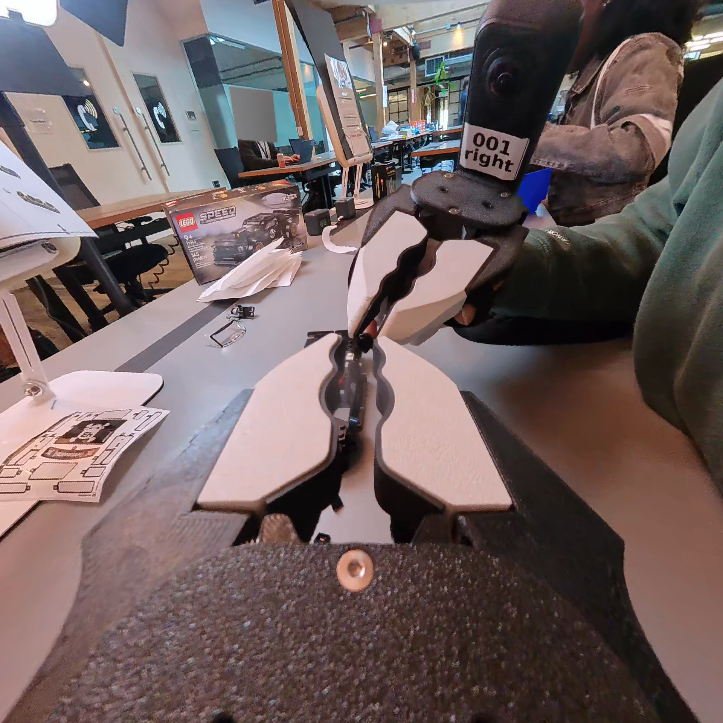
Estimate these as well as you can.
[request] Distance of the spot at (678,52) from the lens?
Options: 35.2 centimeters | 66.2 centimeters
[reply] 66.2 centimeters
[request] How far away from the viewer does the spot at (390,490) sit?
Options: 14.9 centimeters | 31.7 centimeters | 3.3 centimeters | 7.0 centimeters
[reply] 7.0 centimeters
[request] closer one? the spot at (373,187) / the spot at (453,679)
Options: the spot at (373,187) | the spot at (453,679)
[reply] the spot at (453,679)
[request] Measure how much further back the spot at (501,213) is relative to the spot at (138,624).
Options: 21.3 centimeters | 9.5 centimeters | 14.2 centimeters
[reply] 14.2 centimeters
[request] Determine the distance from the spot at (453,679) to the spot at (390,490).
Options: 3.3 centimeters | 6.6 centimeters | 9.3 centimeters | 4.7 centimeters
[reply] 3.3 centimeters
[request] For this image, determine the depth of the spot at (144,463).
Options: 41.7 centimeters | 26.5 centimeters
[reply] 26.5 centimeters
